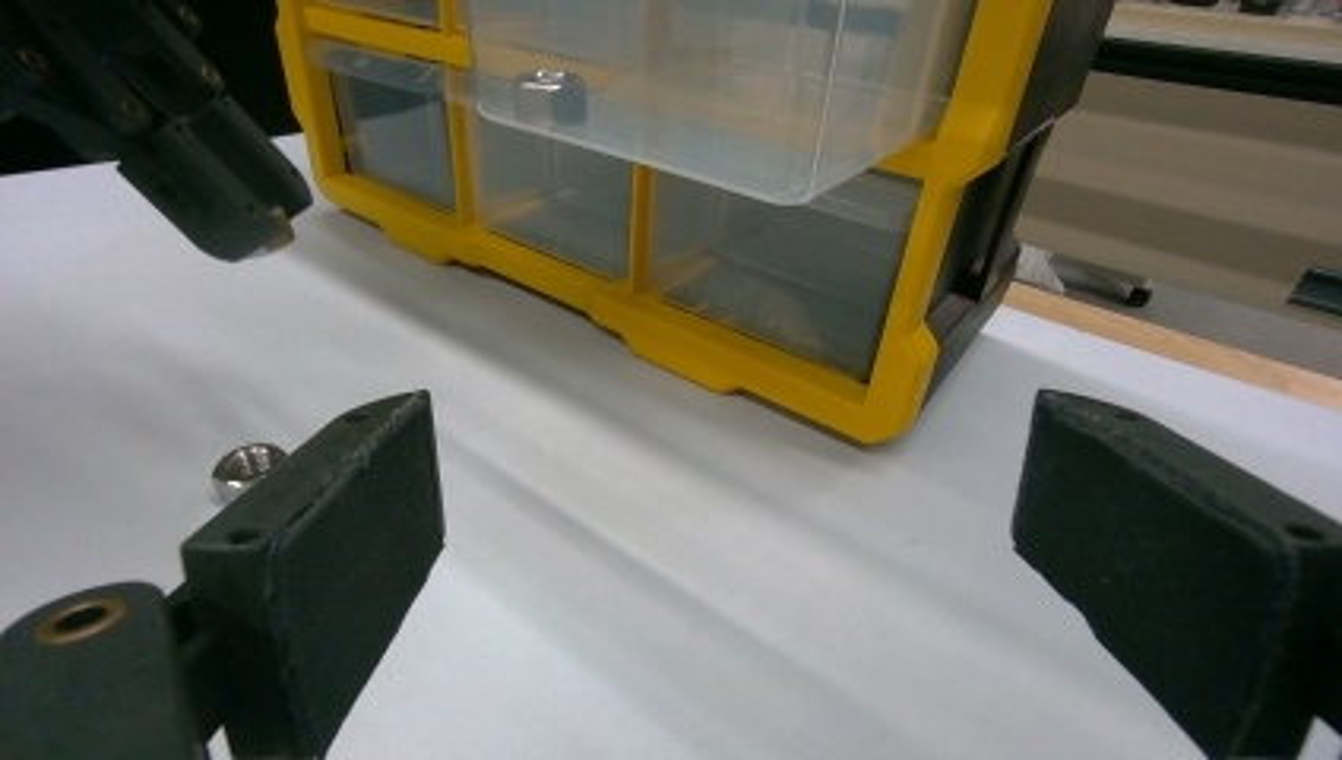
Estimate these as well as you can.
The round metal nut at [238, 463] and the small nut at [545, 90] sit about 6 inches from each other.
